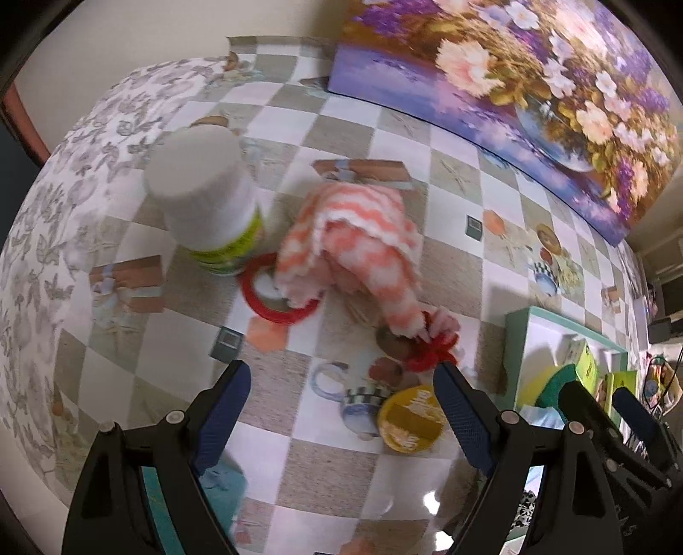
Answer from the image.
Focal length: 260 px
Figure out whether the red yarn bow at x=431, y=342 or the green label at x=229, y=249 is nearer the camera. The green label.
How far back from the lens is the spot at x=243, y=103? 9.5 in.
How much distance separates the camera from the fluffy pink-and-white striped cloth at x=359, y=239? 5.8 in.
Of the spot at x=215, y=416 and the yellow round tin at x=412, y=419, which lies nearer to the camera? The spot at x=215, y=416.
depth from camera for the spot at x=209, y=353 6.7 in.
